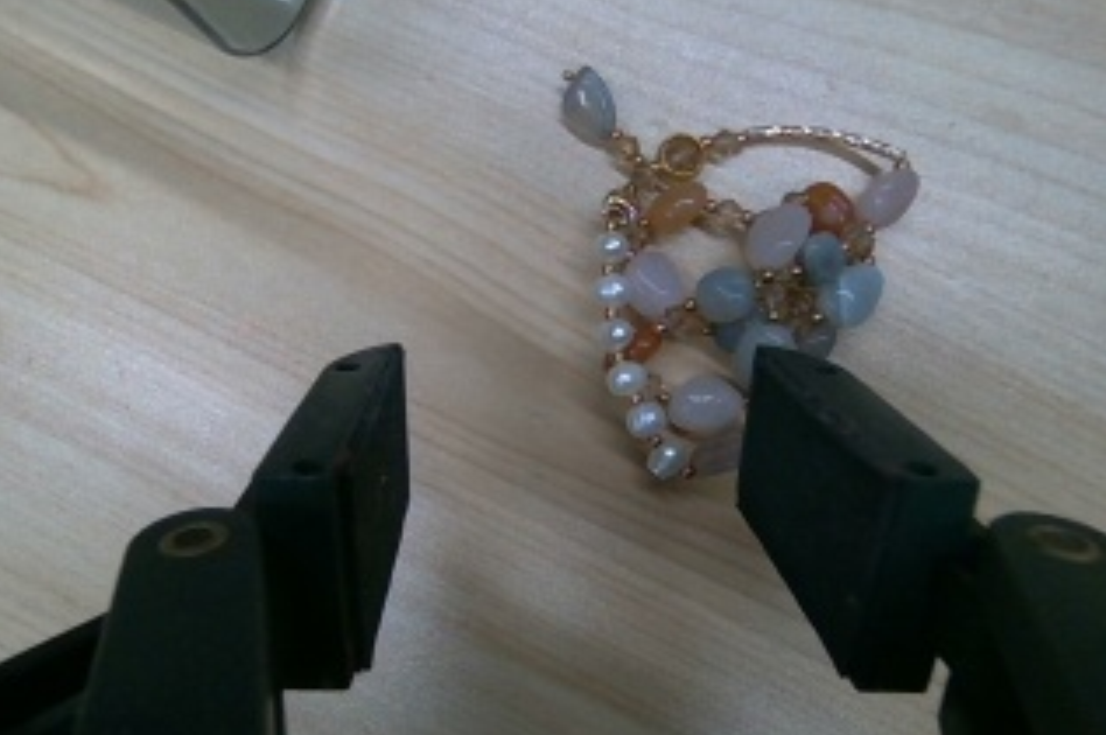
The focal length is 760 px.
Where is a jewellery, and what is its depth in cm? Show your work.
Position in the image: (806, 288)
Edges: (656, 473), (741, 130)
Span in pixels = √((741 - 656)² + (473 - 130)²) = 353 px
Physical span ≈ 5.8 cm
Distance = focal length · physical span / span in pixels = 760 · 5.8 / 353 = 12.5 cm
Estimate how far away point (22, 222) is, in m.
0.13
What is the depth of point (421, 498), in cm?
12.8
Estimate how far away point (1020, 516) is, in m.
0.07
